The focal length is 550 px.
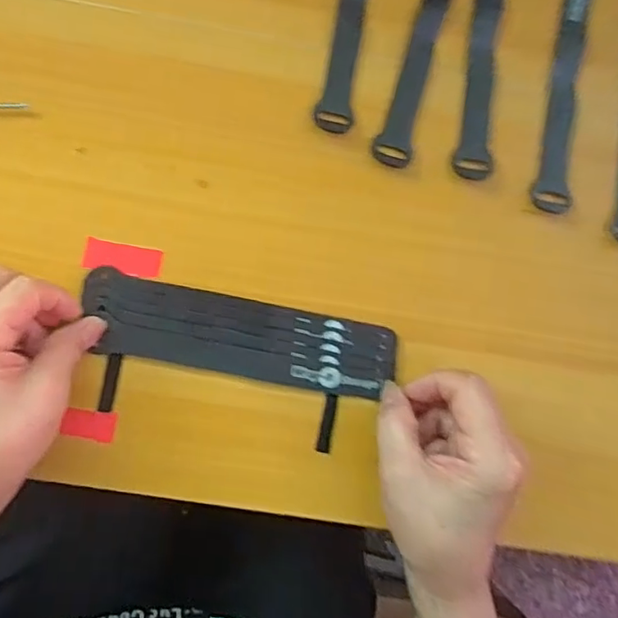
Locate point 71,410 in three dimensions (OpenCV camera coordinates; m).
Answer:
(-0.145, 0.060, 0.326)

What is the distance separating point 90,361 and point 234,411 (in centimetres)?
9.7

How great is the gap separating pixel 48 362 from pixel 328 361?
16.8 cm

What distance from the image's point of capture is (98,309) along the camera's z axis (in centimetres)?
32.1

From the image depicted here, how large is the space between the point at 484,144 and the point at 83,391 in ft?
0.979

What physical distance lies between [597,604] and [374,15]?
3.735 feet

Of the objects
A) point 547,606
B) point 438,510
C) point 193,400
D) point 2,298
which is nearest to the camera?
point 2,298

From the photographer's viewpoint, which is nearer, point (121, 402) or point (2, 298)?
point (2, 298)

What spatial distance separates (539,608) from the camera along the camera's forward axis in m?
1.122

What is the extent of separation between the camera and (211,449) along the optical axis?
0.363m

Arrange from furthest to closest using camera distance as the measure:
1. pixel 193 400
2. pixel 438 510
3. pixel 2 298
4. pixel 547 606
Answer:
1. pixel 547 606
2. pixel 193 400
3. pixel 438 510
4. pixel 2 298

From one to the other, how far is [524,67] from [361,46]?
112mm

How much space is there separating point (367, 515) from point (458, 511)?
71 mm

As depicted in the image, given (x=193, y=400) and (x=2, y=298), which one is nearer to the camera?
(x=2, y=298)

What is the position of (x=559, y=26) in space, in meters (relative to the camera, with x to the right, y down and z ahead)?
(0.165, -0.191, 0.375)

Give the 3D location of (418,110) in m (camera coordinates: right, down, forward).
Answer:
(0.069, -0.131, 0.357)

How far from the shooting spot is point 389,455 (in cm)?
33.1

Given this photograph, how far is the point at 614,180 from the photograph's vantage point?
0.394m

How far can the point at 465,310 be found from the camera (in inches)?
15.21

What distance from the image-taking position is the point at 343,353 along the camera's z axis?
36.1cm

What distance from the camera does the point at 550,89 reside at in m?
0.376

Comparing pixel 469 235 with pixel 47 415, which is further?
pixel 469 235

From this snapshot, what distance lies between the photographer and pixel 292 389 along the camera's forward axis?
1.197ft
